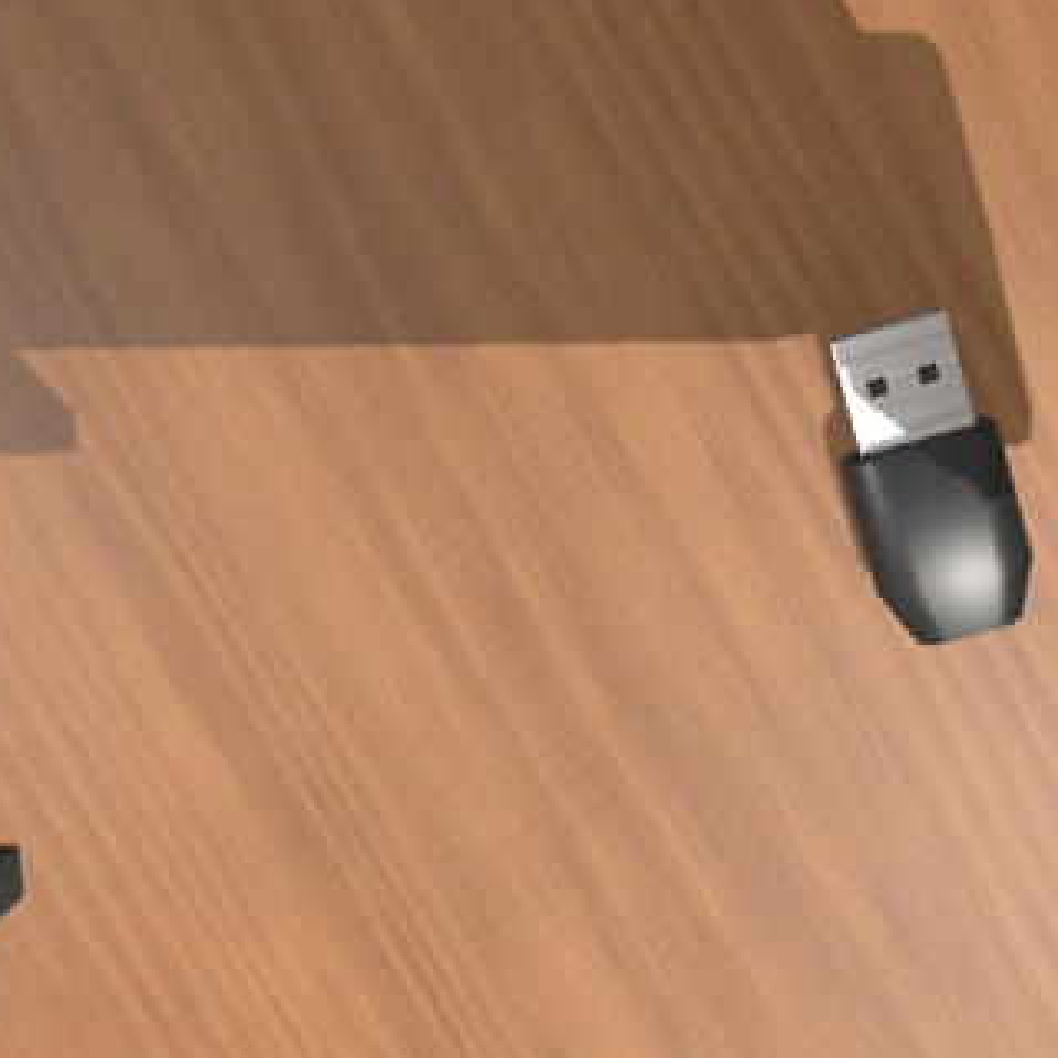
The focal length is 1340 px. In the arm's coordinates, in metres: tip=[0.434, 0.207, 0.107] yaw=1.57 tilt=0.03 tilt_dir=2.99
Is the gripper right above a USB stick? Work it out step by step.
USB stick: pixel (930, 484)
Going straight down, the gripper lands at: (674, 655)
Gap right in the image ~ 0.026 m
Gap up in the image ~ 0.020 m
Image right, in the arm's axes = (cos(yaw), sin(yaw)) = (cos(1.57), sin(1.57)) = (0.001, 1.000)
Image up, in the arm's axes = (-sin(yaw), cos(yaw)) = (-1.000, 0.001)
Move = gap right * image right + gap up * image up = 0.026 * (0.001, 1.000) + 0.020 * (-1.000, 0.001) = (-0.020, 0.026) m
New position = tip + move = (0.434, 0.207) + (-0.020, 0.026) = (0.414, 0.233) m
Length of the move = sqrt((-0.020)**2 + 0.026**2) = 0.033 m
Lined up (within 0.02 m)? 0.033 >= 0.02, so no
